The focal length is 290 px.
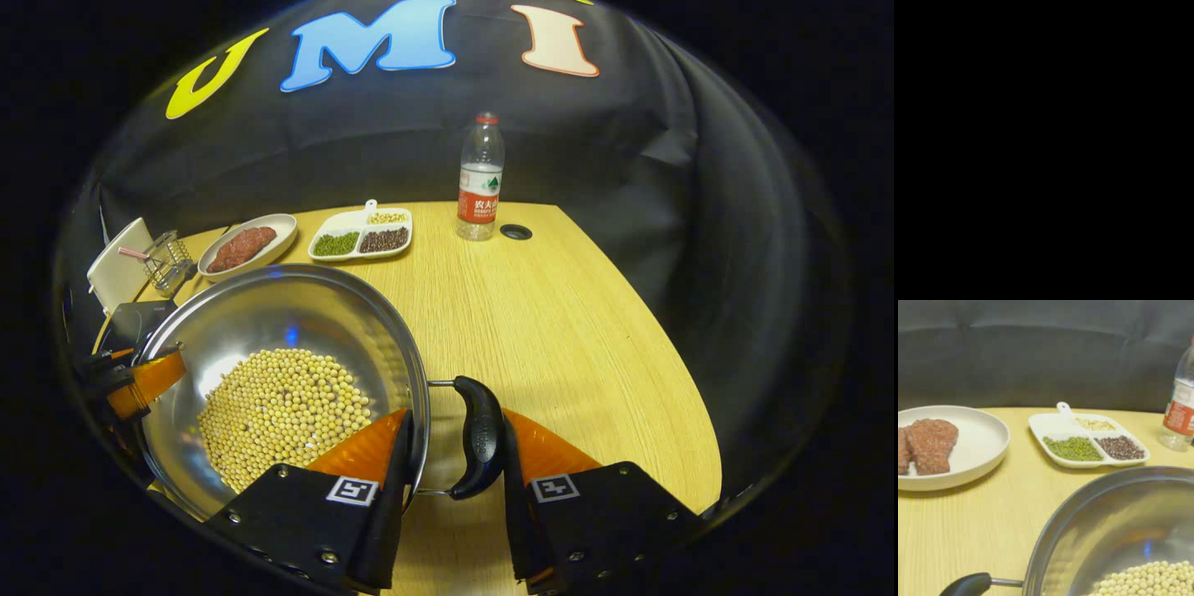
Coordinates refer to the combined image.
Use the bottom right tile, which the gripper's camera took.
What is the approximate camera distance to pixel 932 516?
270 mm

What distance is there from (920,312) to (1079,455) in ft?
1.266

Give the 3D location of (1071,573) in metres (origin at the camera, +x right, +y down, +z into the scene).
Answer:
(0.021, 0.098, 0.185)

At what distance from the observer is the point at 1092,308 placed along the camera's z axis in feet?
1.697

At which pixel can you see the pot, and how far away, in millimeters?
(1183, 538), 237 millimeters

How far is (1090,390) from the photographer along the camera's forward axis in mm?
612

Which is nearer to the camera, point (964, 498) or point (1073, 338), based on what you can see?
point (964, 498)

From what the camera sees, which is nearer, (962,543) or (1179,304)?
(962,543)

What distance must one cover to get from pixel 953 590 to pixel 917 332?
0.491 meters

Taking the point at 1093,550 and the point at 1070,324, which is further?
the point at 1070,324

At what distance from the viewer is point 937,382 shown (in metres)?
0.507

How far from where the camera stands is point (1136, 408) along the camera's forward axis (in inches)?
26.43

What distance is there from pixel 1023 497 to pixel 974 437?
0.159 metres

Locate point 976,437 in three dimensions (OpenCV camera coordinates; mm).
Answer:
(-105, -19, 430)

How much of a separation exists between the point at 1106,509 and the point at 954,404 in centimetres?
42.7

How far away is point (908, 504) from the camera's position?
28.2 cm

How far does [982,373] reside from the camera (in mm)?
527

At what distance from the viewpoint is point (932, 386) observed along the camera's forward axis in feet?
1.665
